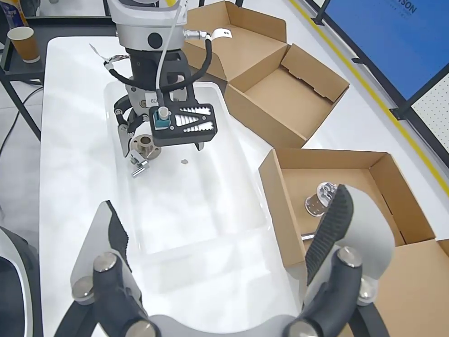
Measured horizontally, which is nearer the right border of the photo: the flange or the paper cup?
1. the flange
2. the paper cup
1.
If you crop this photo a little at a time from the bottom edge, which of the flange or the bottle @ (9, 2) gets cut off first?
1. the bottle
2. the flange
2.
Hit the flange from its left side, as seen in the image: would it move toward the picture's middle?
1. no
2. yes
2.
